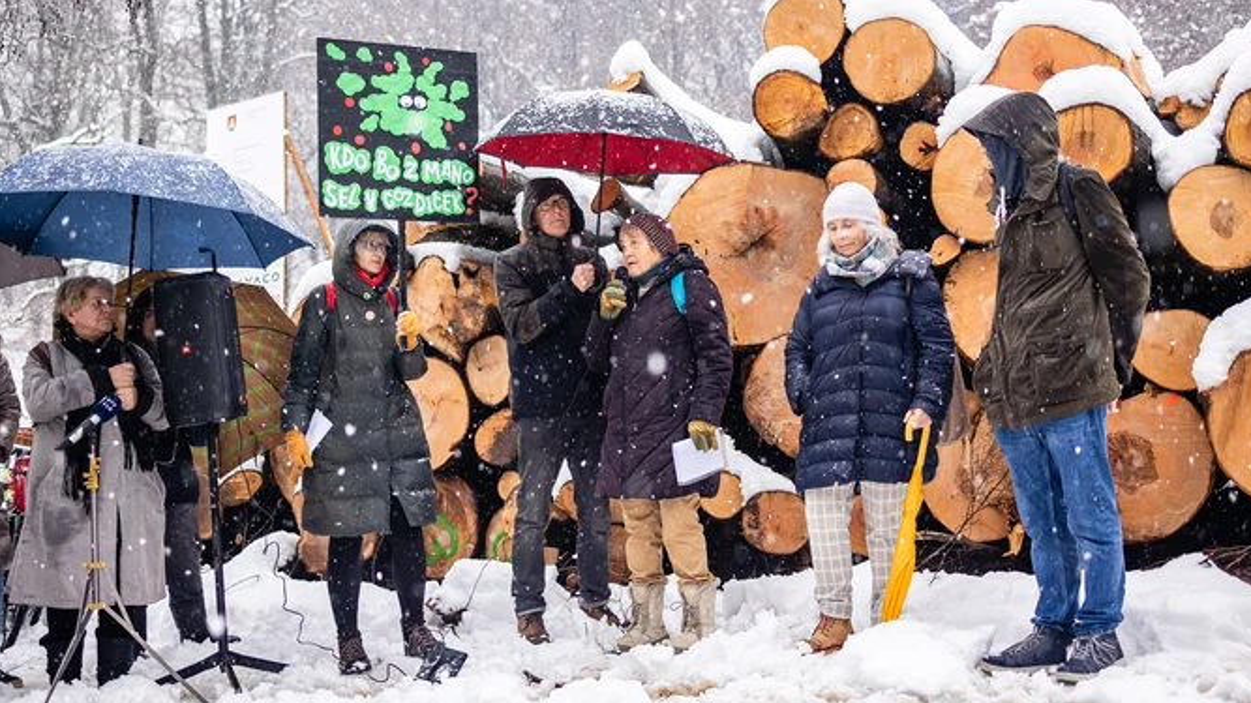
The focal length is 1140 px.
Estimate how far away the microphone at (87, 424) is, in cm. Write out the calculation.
Edges: (58, 448), (119, 398)
Real size across the view ~ 27.4 cm
Apparent size = sqrt((119 - 58)**2 + (448 - 398)**2) = 79 px
Depth = focal length * real size / apparent size = 1140 * 27.4 / 79 = 395.4 cm
